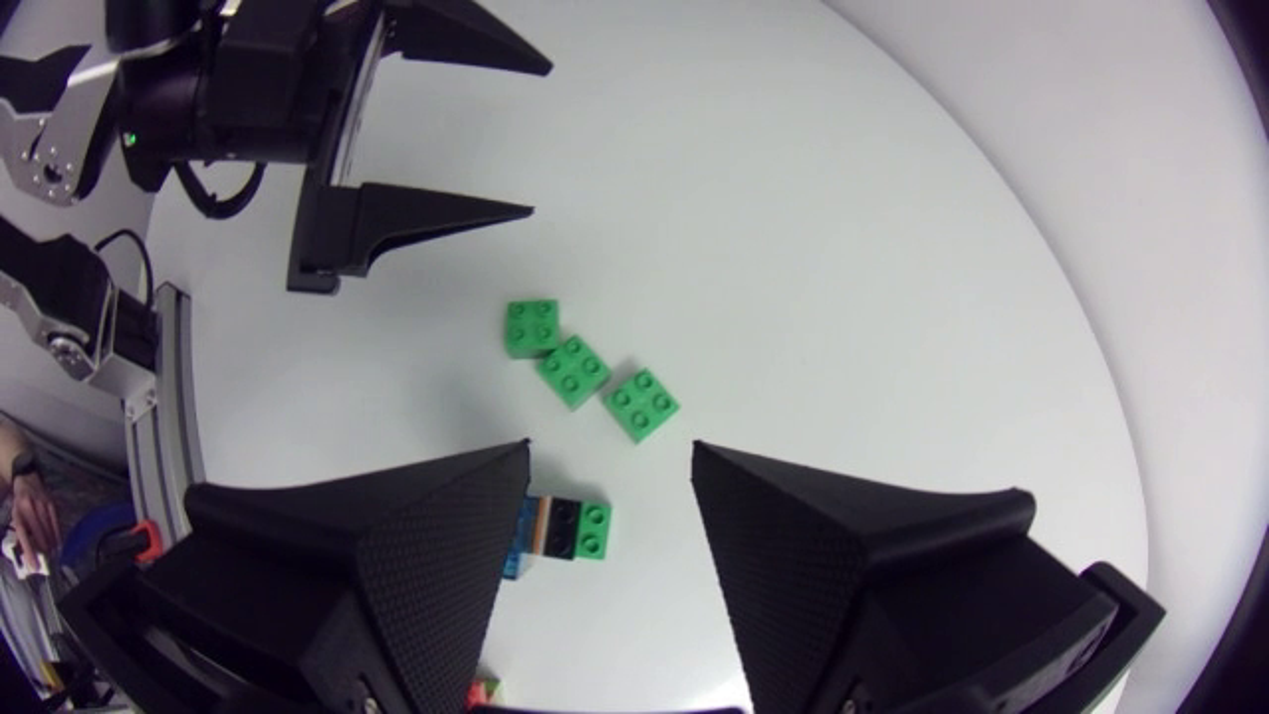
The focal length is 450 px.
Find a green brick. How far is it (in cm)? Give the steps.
Pixel: (641, 403)
Endpoints: (619, 422), (662, 387)
Size in pixels = √((662 - 619)² + (422 - 387)²) = 55 px
Actual size ≈ 3.2 cm
Distance from the camera = focal length · actual size / size in pixels = 450 · 3.2 / 55 = 26.2 cm
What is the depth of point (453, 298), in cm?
29.3
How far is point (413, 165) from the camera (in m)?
0.34
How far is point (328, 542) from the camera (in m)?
0.04
